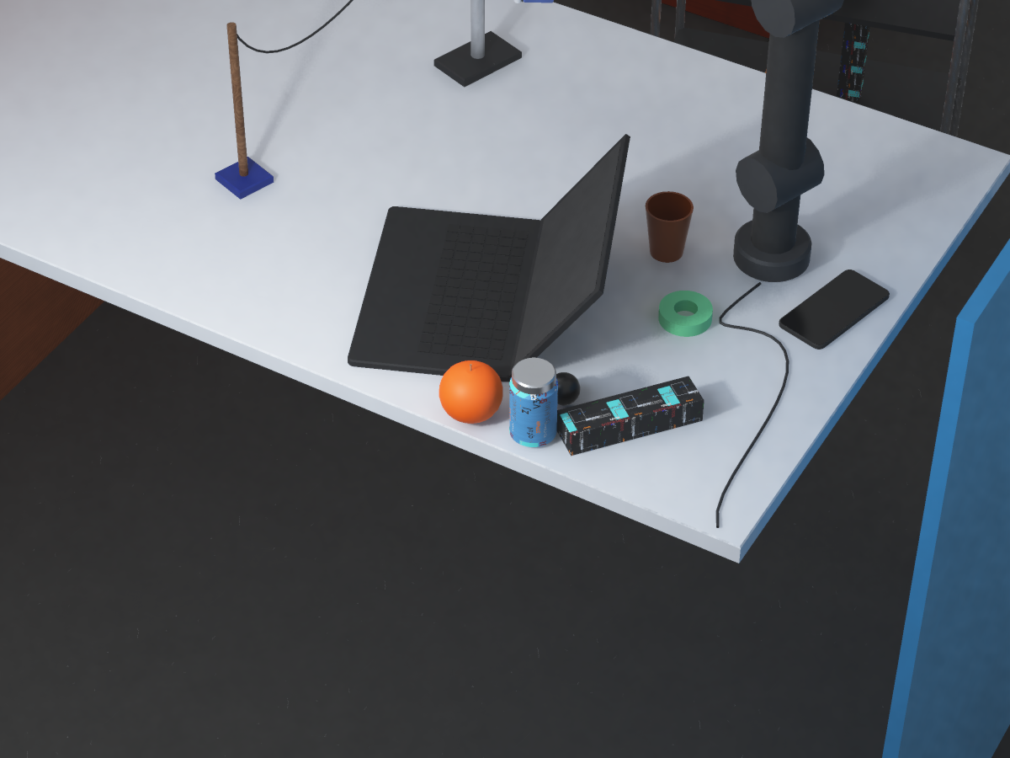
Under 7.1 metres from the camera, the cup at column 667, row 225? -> Yes
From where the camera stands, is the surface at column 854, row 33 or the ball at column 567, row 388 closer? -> The ball at column 567, row 388
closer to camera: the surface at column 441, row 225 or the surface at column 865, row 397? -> The surface at column 441, row 225
